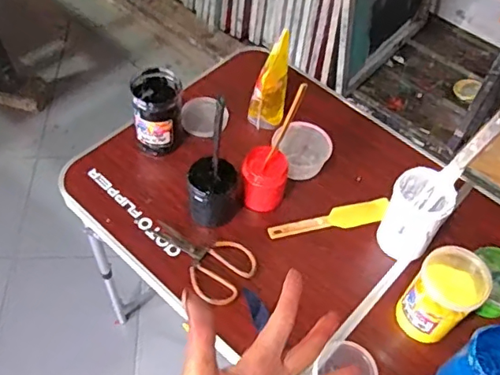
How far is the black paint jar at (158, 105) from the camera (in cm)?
103.6
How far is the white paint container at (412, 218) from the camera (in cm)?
92.9
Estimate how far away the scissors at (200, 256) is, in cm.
94.1
